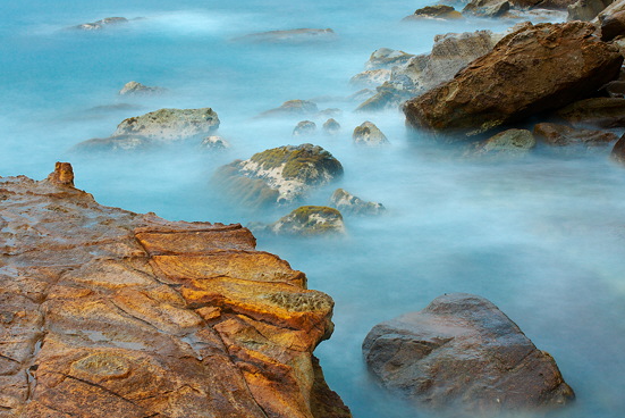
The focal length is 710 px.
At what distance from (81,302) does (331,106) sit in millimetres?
10489

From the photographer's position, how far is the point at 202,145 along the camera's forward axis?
10.5m

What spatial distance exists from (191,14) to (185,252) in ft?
72.0

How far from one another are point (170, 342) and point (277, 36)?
17881 mm

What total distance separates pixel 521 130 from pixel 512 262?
126 inches

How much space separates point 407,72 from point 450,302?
337 inches

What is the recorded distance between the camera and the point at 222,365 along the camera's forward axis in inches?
119

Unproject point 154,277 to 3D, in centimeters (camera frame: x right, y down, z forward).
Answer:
(-80, 35, 358)

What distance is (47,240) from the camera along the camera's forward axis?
3898 mm

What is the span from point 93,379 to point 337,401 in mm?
1318

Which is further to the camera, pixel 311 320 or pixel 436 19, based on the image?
pixel 436 19

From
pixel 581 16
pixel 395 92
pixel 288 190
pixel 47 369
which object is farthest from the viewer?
pixel 581 16

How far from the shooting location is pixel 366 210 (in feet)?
26.0

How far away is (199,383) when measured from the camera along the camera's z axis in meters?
2.88

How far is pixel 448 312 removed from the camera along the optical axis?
4.99 m

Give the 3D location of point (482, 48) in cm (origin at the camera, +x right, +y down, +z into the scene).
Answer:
(278, -262, 1152)

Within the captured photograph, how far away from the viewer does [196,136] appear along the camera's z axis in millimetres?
10901

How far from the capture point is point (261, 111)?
1321cm

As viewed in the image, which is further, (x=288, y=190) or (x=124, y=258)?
(x=288, y=190)

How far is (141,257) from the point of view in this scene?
12.3 ft

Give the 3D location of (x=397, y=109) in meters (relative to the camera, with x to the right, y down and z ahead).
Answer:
(1.45, -1.69, 12.01)

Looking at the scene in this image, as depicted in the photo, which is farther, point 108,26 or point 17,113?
point 108,26

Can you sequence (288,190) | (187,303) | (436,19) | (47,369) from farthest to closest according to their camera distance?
(436,19) > (288,190) > (187,303) > (47,369)
